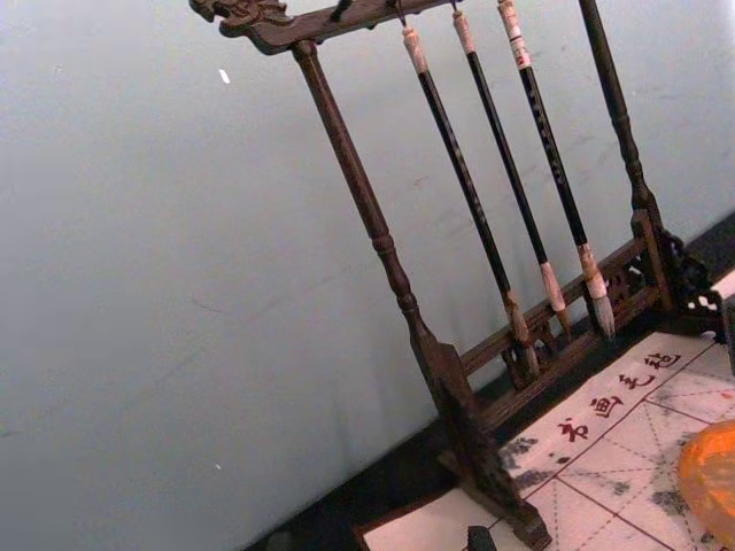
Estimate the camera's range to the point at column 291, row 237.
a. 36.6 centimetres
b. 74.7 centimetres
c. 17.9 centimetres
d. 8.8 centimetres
a
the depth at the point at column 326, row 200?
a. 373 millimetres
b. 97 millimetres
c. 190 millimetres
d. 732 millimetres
a
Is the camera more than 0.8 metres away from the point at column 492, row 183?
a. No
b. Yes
a
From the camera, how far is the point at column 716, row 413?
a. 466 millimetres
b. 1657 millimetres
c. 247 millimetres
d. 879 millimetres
c
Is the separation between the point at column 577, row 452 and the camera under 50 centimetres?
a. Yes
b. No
a
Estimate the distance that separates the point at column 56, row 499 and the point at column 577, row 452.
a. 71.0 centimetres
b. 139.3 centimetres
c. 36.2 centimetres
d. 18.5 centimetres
c
